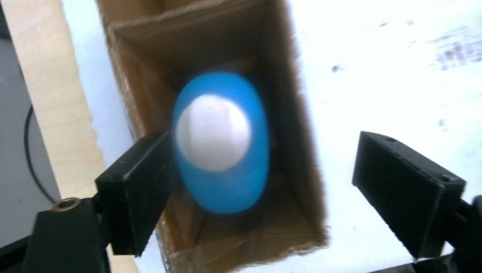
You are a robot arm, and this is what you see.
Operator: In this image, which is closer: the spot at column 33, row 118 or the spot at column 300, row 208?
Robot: The spot at column 300, row 208 is nearer the lens.
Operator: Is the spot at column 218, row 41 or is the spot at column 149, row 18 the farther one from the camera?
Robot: My answer is the spot at column 218, row 41.
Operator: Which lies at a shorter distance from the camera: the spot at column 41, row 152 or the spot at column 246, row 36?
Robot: It looks like the spot at column 246, row 36 is nearer.
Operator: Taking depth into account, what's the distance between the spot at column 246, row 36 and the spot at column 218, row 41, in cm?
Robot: About 2.5 cm apart.
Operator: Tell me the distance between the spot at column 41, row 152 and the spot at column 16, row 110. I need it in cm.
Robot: The distance is about 17.7 cm.
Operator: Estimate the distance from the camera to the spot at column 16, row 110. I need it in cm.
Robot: The depth is 89.1 cm.
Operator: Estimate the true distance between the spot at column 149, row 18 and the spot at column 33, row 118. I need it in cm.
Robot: ~103.4 cm
